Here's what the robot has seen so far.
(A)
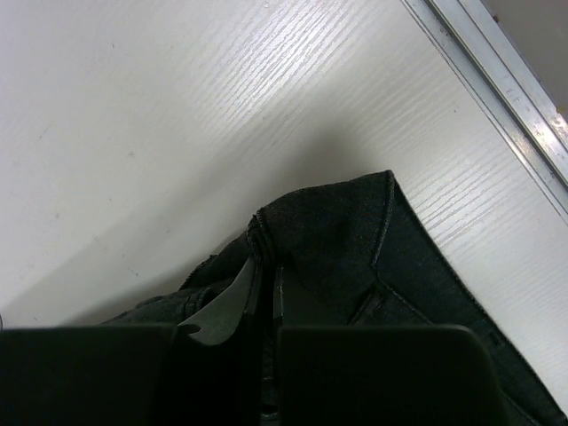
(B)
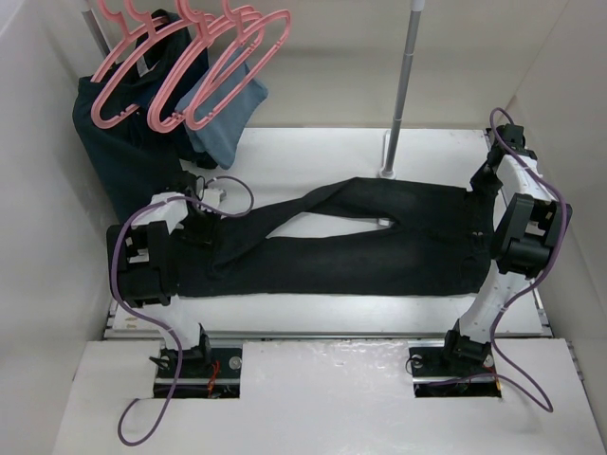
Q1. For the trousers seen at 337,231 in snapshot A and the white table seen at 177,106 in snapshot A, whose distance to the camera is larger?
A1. The white table.

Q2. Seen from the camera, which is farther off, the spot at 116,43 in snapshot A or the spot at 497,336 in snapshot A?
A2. The spot at 497,336 in snapshot A.

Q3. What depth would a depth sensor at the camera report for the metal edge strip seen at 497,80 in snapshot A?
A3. 18.0cm.

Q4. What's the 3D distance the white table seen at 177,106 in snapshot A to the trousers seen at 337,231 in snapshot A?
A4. 11.1cm.

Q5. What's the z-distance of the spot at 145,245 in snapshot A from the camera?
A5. 22.6cm.

